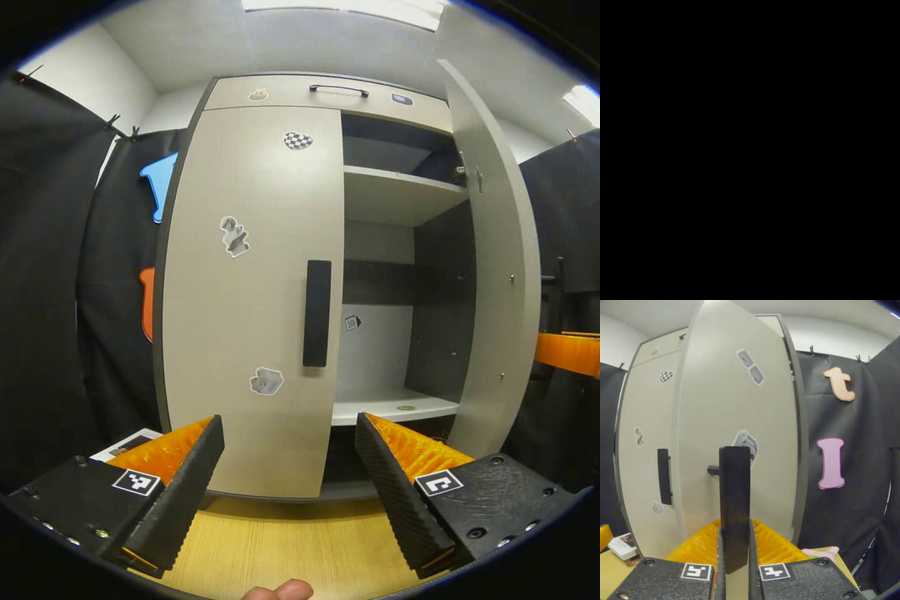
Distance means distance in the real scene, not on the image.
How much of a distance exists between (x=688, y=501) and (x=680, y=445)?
6.3 cm

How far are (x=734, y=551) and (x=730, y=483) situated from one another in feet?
0.219

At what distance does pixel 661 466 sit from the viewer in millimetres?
323

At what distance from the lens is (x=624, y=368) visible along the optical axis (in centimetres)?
75.4

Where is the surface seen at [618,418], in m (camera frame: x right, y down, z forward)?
(-0.394, -0.119, 0.360)

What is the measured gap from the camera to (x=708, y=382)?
158mm

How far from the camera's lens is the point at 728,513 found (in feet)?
0.359

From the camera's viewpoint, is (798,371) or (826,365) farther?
(826,365)

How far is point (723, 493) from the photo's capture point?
0.361ft

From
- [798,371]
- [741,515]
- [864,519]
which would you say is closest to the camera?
[741,515]

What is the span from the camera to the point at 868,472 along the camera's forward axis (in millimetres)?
764

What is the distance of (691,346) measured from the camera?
0.146 metres

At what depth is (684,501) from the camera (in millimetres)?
141

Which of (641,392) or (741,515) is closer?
(741,515)

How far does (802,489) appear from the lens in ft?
1.026

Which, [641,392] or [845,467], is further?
[845,467]

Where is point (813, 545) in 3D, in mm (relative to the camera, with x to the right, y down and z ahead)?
(429, 678, 796)

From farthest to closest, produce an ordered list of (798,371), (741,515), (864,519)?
1. (864,519)
2. (798,371)
3. (741,515)

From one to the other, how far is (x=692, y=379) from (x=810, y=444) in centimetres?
77.2

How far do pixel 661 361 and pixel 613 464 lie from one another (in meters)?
0.846

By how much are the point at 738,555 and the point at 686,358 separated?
0.228 meters

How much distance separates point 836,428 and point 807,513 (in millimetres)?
565

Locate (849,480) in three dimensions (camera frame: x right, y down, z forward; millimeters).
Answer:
(576, 185, 783)
